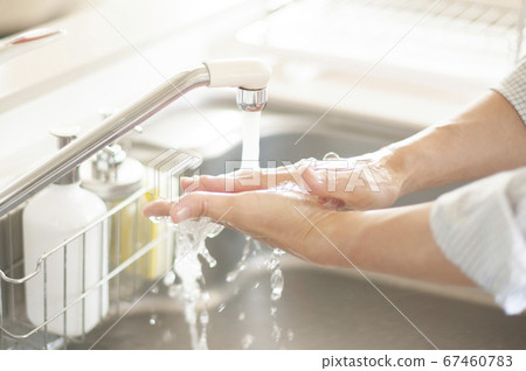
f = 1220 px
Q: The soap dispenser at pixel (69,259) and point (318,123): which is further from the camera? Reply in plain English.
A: Of the pair the soap dispenser at pixel (69,259) and point (318,123), the one farther out is point (318,123).
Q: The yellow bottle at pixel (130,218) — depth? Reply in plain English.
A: The distance between the lens and the yellow bottle at pixel (130,218) is 1170 mm.
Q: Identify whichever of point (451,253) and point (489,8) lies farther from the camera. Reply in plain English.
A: In terms of distance to the camera, between point (451,253) and point (489,8) the larger belongs to point (489,8).
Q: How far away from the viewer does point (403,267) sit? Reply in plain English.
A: Measured from the camera, point (403,267) is 942 mm away.
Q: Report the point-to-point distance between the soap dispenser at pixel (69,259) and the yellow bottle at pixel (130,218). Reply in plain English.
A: The 3D distance between the soap dispenser at pixel (69,259) and the yellow bottle at pixel (130,218) comes to 99 mm.
